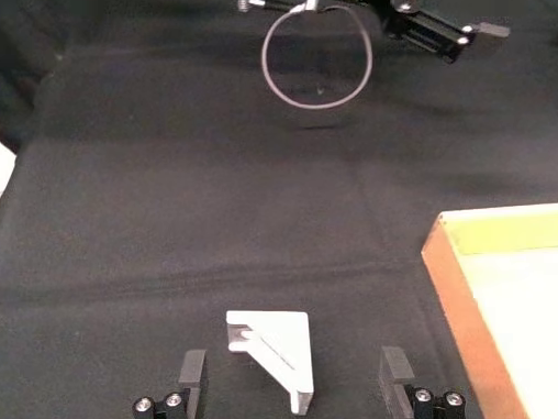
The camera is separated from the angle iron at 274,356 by 22.1 centimetres.
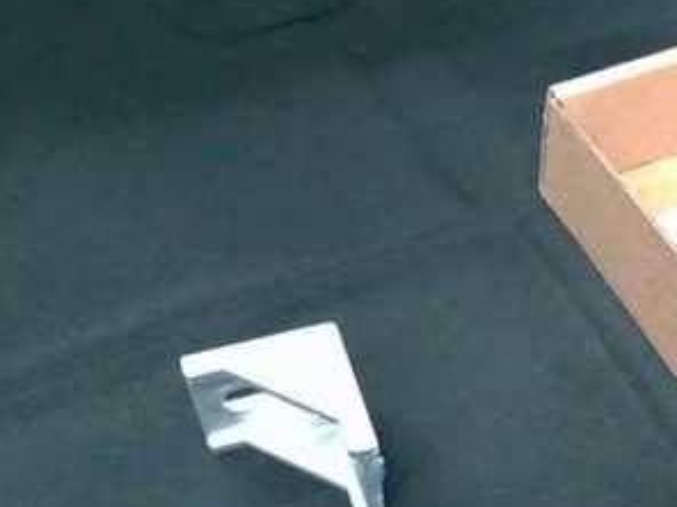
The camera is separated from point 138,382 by 26.0 centimetres.
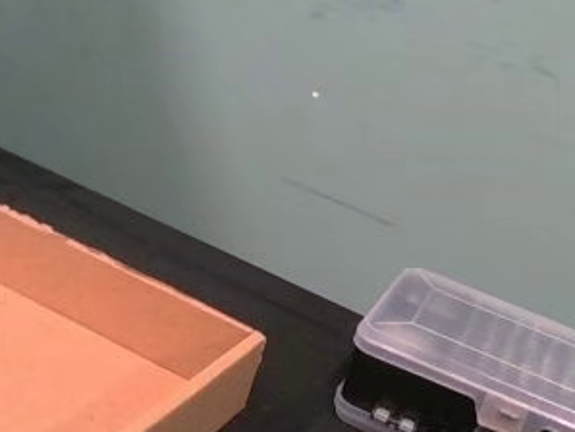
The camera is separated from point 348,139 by 72.4 centimetres.
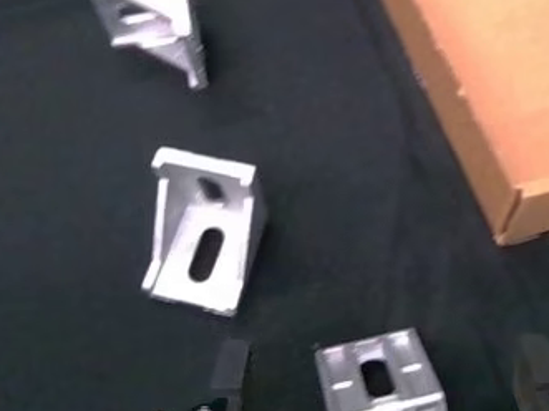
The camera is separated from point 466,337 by 23.0 centimetres.
